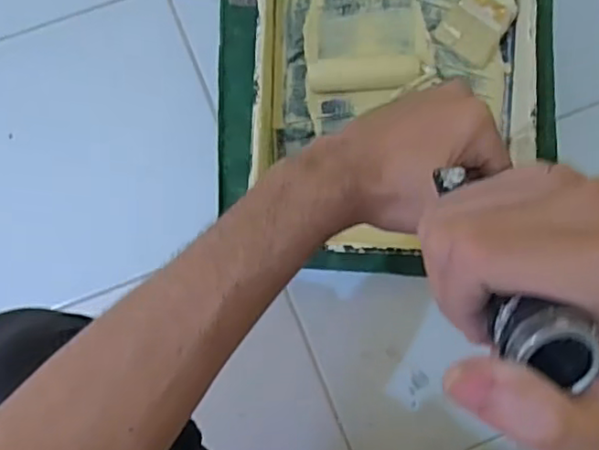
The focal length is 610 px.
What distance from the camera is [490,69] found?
2.169 ft

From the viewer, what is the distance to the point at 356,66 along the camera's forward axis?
2.144 ft

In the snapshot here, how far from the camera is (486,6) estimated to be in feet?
2.131

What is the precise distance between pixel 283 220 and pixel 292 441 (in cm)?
40.4

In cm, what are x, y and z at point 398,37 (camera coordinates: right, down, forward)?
(10.7, -19.3, 65.3)

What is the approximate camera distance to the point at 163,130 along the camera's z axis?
698mm

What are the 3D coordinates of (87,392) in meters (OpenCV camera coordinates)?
(-0.088, 0.072, 0.265)

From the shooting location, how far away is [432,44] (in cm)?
66.5

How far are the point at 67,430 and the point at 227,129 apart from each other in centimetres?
46.8

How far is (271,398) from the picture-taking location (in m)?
0.648

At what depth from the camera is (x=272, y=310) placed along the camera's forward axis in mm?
655

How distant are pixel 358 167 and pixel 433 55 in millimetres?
390

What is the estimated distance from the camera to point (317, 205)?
31.4 cm

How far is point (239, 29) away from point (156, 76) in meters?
0.104

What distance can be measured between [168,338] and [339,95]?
43.3cm

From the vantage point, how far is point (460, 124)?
316 mm

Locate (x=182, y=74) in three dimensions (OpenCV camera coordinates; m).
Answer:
(-0.122, -0.161, 0.702)
